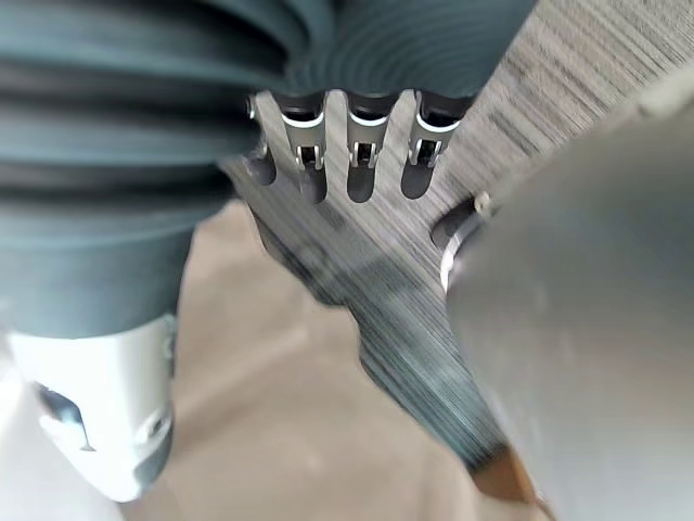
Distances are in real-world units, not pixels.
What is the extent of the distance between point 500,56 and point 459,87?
0.010 metres

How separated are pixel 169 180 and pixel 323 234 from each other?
2.017ft

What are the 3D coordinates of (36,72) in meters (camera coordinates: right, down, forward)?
(-0.037, -0.024, 0.039)

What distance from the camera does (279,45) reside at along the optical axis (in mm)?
53

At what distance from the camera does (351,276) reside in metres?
0.669

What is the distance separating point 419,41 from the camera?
0.064 meters

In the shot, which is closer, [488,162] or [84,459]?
[84,459]

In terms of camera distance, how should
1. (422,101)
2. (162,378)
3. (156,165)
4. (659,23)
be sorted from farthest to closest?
1. (659,23)
2. (422,101)
3. (162,378)
4. (156,165)

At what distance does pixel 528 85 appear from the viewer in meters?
0.546

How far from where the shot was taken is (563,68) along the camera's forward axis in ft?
1.749

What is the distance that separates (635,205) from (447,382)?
0.575 meters

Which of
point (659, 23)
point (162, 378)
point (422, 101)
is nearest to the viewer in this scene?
point (162, 378)

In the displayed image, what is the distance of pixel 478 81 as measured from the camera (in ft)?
0.265

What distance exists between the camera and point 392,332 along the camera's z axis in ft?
2.204

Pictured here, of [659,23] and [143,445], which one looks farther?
[659,23]

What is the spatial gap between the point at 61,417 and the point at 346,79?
95mm

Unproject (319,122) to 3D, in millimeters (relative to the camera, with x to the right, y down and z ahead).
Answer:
(-8, -61, 132)

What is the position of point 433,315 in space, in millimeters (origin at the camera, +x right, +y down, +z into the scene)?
(188, 83, 647)

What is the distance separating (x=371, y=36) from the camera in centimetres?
6.1

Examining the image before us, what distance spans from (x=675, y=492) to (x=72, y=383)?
0.681ft

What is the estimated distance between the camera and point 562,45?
1.736ft

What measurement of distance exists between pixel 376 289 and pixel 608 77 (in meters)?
0.522

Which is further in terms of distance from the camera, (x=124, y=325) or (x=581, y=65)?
(x=581, y=65)
